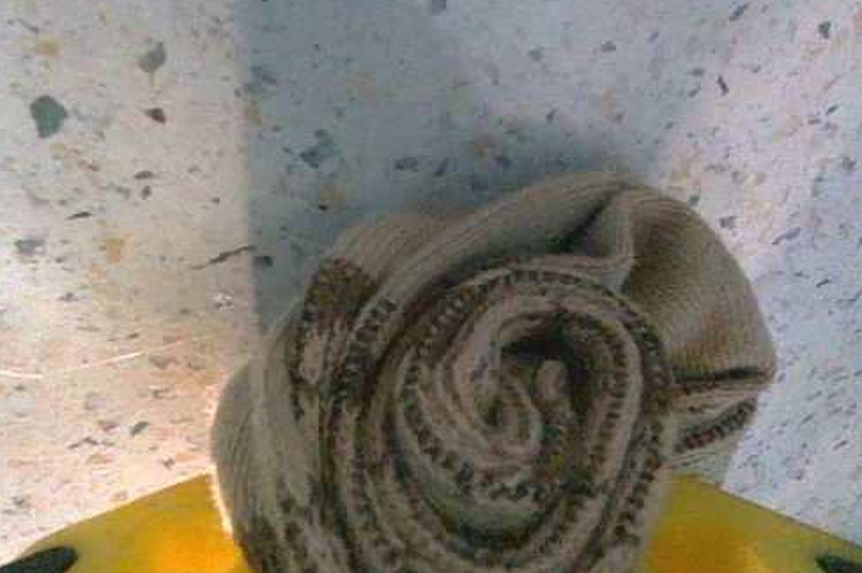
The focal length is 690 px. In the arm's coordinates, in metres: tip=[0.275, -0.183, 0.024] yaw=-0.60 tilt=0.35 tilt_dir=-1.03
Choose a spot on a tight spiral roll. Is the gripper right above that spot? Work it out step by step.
Tight spiral roll: at (523, 404)
Where the gripper would land: (409, 395)
Error right in the picture ≈ 0.005 m
Error up in the picture ≈ 0.025 m
Picture right, in the arm's axes = (cos(yaw), sin(yaw)) = (cos(-0.60), sin(-0.60)) = (0.825, -0.565)
Picture up, in the arm's axes = (-sin(yaw), cos(yaw)) = (0.565, 0.825)
Move = error right · picture right + error up · picture up = 0.005 · (0.825, -0.565) + 0.025 · (0.565, 0.825) = (0.018, 0.018) m
Target = tip + move = (0.275, -0.183) + (0.018, 0.018) = (0.293, -0.165) m
Length of the move = √(0.018² + 0.018²) = 0.025 m
Lined up (within 0.02 m)? 0.025 ≥ 0.02, so no
